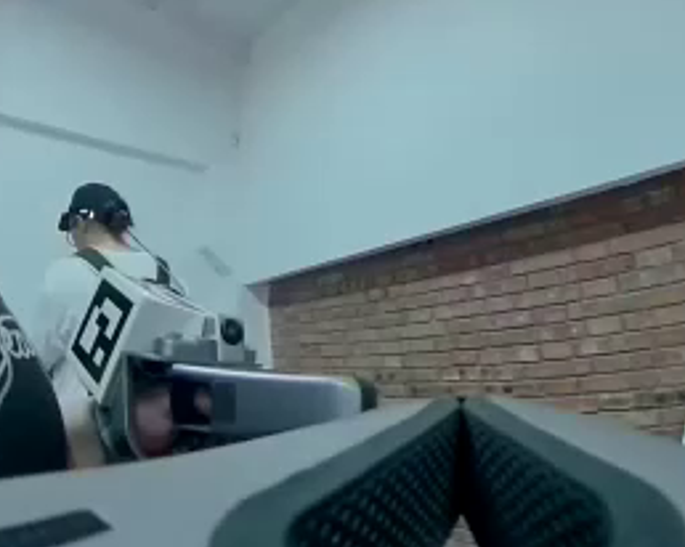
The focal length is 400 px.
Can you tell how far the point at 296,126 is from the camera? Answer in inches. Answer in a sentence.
In camera coordinates, the point at 296,126 has a depth of 81.2 in.

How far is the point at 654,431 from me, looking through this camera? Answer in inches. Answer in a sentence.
The point at 654,431 appears at a camera distance of 35.3 in.

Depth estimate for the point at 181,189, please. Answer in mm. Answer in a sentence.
The point at 181,189 has a depth from the camera of 2332 mm.

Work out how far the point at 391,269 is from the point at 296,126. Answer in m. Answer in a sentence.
The Euclidean distance from the point at 391,269 to the point at 296,126 measures 0.954 m.

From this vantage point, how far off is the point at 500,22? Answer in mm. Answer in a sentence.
The camera is separated from the point at 500,22 by 1138 mm.

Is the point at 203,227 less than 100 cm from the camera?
No.

